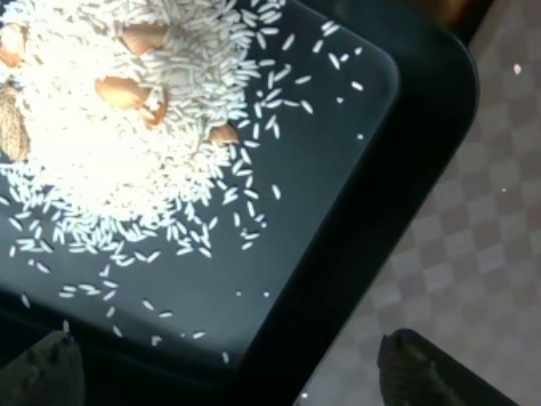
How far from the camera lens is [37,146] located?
0.187m

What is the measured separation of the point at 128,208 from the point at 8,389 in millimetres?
137

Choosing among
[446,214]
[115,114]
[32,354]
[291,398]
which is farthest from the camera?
[446,214]

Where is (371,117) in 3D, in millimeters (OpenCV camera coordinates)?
(39, -34, 209)

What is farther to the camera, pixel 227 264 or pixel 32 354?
pixel 227 264

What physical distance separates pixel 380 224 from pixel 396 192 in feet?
0.043

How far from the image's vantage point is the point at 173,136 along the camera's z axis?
190 mm

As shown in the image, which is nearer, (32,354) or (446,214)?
(32,354)

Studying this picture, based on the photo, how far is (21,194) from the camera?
19.4 cm

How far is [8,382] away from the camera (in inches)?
2.75

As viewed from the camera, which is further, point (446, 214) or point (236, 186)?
point (446, 214)

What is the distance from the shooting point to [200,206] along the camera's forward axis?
0.209 meters

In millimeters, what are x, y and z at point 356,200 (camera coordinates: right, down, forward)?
(34, -1, 212)

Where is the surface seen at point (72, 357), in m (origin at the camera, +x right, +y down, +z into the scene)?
(-0.035, 0.027, 0.091)

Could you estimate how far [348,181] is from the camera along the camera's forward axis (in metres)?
0.216

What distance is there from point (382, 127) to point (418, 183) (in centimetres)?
3.4

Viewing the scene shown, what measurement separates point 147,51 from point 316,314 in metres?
0.119

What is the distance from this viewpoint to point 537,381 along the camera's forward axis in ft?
0.886

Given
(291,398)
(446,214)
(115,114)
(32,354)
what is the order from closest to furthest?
1. (32,354)
2. (115,114)
3. (291,398)
4. (446,214)

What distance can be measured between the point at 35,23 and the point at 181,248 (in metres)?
0.102

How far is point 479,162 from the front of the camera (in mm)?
224

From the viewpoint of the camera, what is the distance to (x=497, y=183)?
0.751ft

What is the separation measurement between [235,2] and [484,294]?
171 mm
